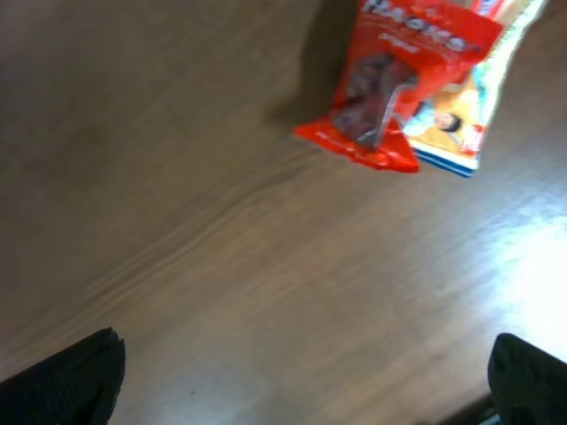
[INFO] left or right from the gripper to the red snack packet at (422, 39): right
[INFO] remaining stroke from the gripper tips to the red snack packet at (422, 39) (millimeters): 252
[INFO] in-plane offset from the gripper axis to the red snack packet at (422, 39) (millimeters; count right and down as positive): [89, -70]
